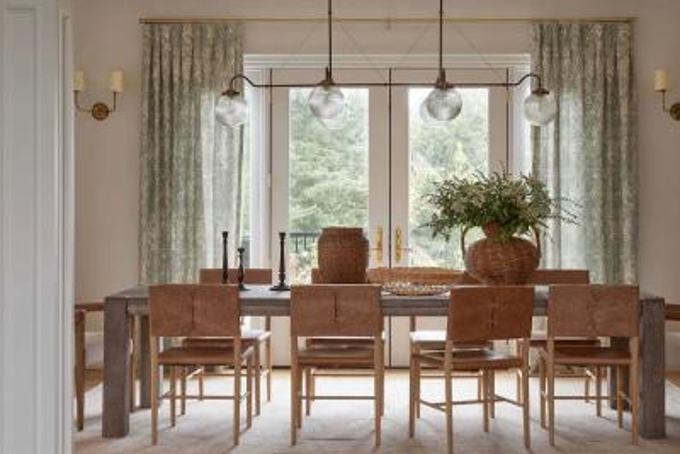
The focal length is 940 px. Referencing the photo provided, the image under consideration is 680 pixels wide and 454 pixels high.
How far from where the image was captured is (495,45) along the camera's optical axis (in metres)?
7.26

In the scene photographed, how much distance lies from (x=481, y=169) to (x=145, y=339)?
299 centimetres

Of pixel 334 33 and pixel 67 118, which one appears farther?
pixel 334 33

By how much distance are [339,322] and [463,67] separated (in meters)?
3.20

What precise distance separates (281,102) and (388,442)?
3.28m

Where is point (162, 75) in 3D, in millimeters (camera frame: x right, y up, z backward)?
(-1368, 1167, -7262)

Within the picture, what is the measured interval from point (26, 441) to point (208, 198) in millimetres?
3776

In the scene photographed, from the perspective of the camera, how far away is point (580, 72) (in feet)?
23.5

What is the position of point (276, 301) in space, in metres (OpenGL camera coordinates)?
(-0.34, -0.40, -5.01)

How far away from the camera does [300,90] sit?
24.5 ft

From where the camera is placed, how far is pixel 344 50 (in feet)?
24.0

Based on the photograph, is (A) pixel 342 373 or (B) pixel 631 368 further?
(A) pixel 342 373

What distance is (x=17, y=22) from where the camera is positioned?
3.61 m

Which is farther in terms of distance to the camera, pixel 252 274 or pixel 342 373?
pixel 342 373

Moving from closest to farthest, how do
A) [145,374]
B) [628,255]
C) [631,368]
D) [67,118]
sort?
[67,118] < [631,368] < [145,374] < [628,255]

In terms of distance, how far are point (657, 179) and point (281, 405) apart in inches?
134

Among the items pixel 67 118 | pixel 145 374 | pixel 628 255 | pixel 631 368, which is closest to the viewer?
pixel 67 118

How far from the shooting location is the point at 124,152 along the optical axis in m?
7.35

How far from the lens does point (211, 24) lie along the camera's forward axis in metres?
7.26

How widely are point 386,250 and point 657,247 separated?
209cm

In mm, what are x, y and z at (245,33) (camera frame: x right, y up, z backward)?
(-735, 1511, -7324)

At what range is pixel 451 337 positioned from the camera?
4.76 metres

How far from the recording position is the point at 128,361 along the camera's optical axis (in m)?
5.27
